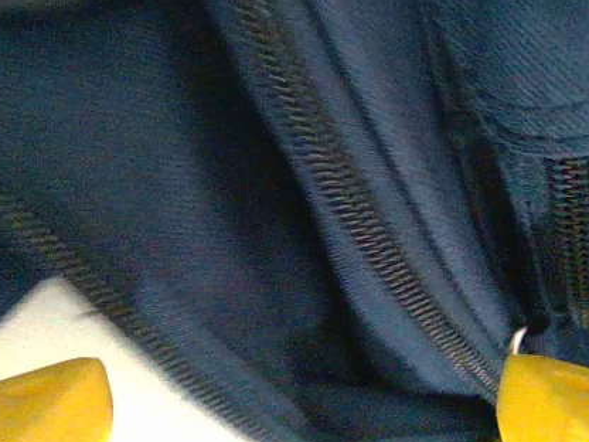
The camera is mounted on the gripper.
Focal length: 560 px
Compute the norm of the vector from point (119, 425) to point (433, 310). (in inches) Around 3.6 in, point to point.
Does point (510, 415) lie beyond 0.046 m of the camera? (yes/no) Yes
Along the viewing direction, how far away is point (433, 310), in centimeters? About 11.6 cm from the camera.
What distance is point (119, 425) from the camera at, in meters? Around 0.152 m.
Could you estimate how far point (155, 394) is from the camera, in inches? I'd estimate 6.3 in.
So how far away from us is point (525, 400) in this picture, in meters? Close to 0.086 m.
